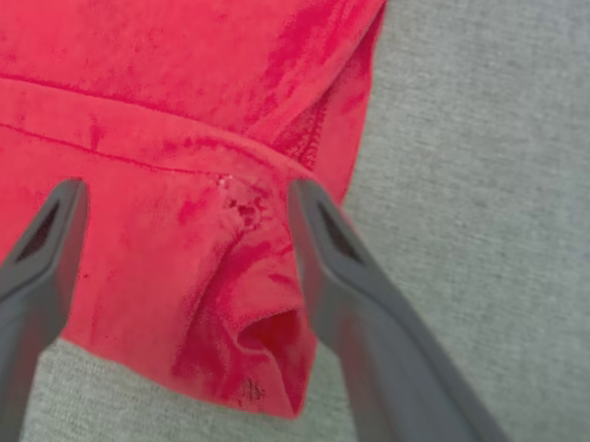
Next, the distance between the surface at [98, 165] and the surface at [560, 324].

Around 14.4 cm.

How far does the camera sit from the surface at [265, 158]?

Around 15.1 cm.

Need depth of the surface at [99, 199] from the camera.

Around 14.9 cm.

